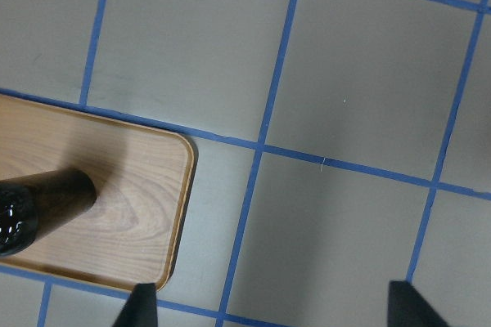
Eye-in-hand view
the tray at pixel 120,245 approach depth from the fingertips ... 34.6 centimeters
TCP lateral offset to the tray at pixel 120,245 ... left: 17.5 centimeters
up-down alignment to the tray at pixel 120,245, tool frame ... down: 10.3 centimeters
